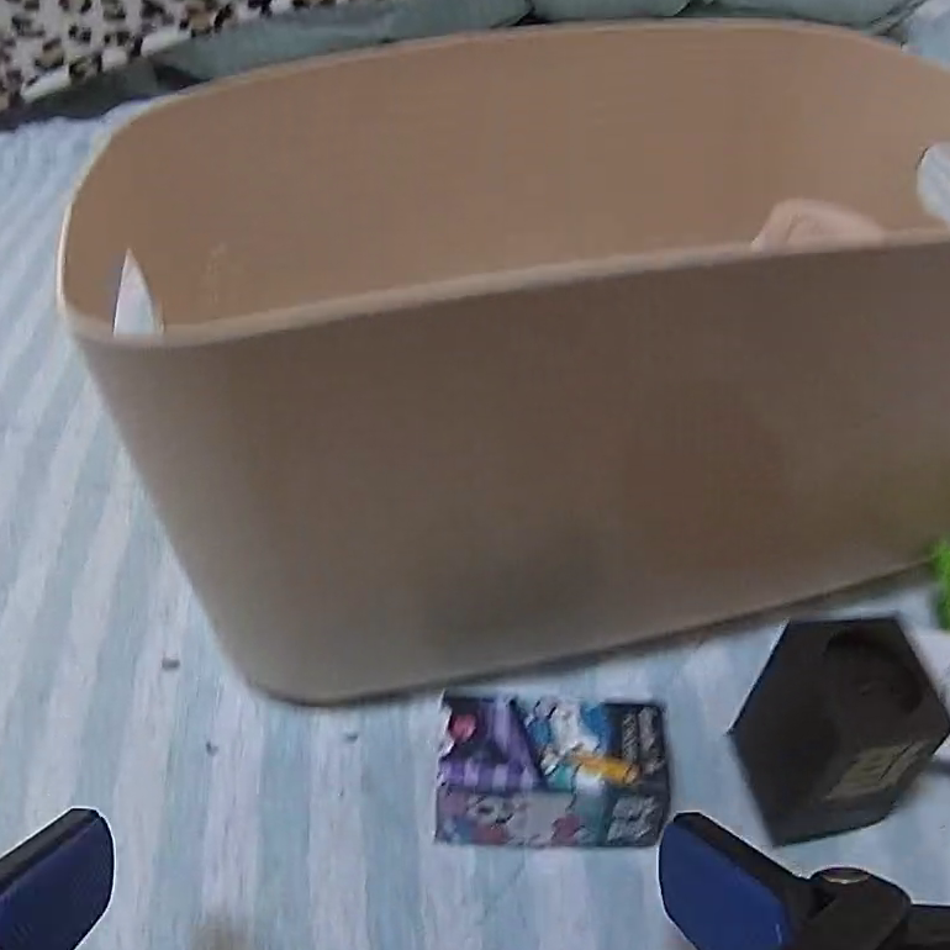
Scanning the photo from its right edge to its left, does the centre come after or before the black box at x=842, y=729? after
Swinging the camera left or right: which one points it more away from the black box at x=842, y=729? left
